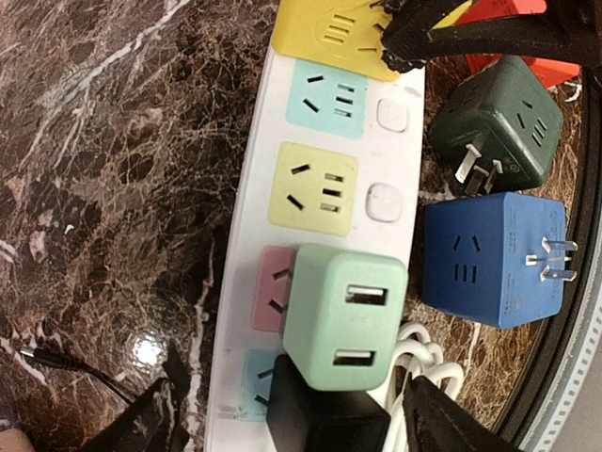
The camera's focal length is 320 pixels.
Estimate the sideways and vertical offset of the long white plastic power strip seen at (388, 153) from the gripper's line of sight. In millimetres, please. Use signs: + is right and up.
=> (38, 62)
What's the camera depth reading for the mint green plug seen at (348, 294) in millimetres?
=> 84
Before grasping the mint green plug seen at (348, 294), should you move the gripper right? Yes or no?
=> yes
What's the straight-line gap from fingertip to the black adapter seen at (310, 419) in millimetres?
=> 15
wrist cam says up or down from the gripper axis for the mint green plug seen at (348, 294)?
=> up
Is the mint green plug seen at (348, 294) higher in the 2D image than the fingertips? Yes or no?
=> yes
